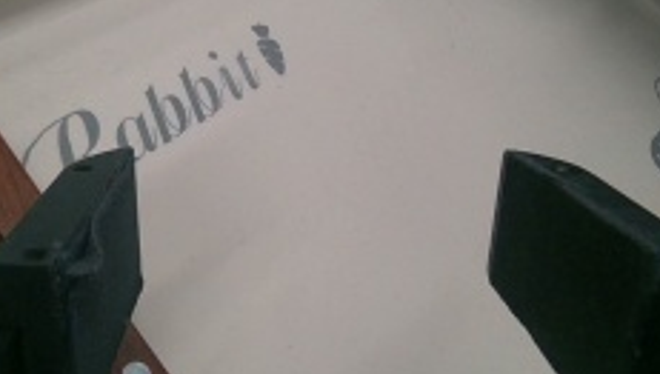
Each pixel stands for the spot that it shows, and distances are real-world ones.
distance the spot at 372,344 to the spot at 358,167 - 5.6 centimetres
closer: the spot at 27,155 or the spot at 390,252 - the spot at 27,155
deeper object, the spot at 372,344 vs the spot at 392,201 - the spot at 392,201
lens-to-spot at 358,167 distance - 19.7 centimetres
the spot at 470,272 camera depth - 19.9 centimetres
the spot at 204,69 camera depth - 18.5 centimetres
